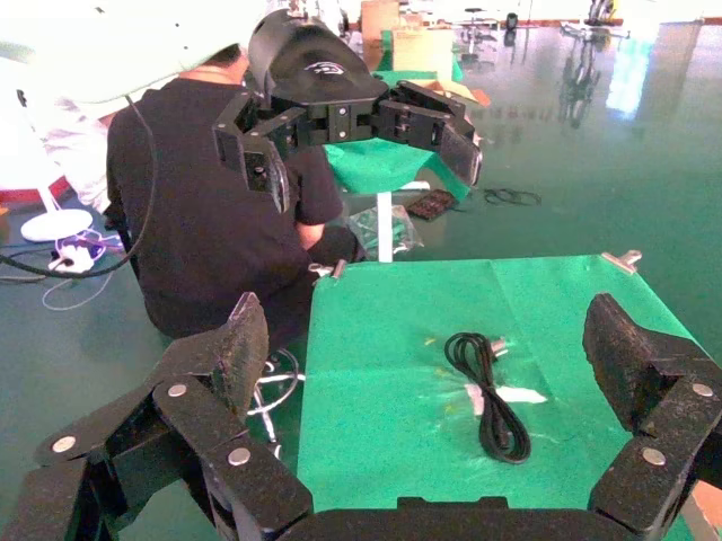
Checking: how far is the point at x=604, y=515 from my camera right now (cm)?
6.9 centimeters.
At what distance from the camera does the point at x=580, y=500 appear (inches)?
20.2 inches.
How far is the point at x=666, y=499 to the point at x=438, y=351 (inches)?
25.8 inches.
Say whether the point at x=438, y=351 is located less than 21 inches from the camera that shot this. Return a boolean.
False
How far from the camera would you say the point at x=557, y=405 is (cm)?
62.2 centimeters.
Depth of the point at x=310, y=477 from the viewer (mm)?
555 millimeters.
